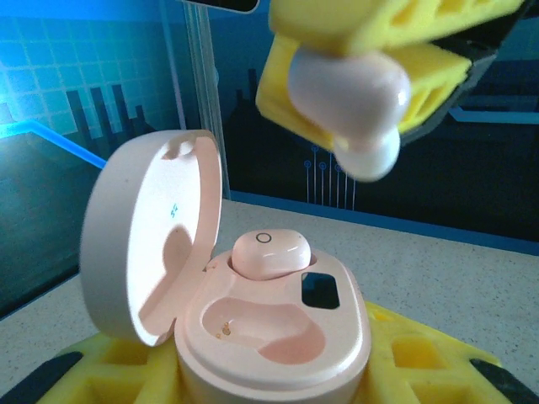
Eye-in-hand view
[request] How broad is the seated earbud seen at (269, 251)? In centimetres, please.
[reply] 2.1 cm
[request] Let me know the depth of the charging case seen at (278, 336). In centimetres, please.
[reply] 6.4 cm
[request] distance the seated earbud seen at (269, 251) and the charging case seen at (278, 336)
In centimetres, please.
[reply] 2.2 cm
